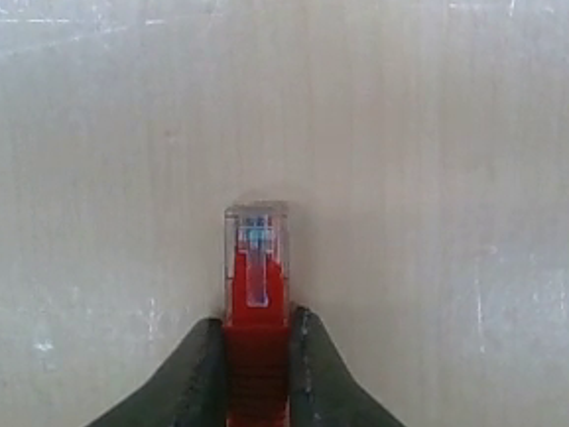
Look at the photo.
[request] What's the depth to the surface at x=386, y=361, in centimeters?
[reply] 15.0 centimetres
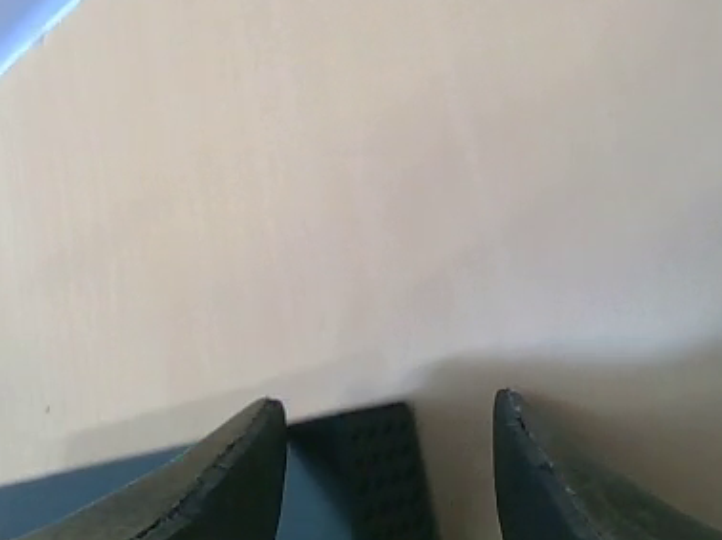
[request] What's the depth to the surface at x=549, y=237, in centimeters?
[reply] 14.4 centimetres
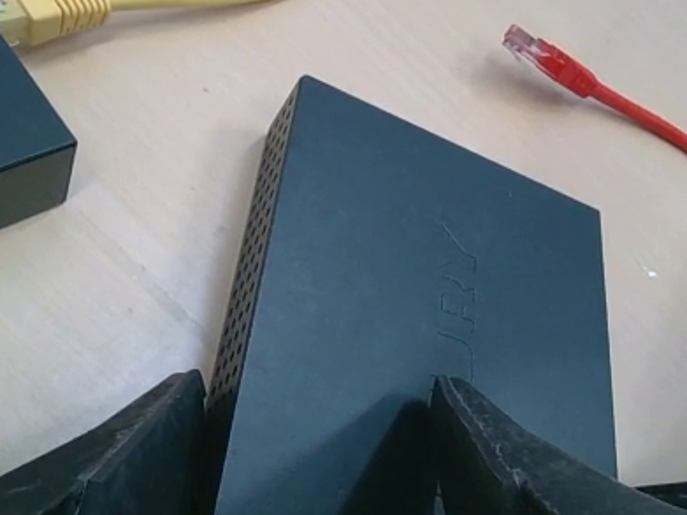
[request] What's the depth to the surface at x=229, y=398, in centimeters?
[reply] 13.4 centimetres
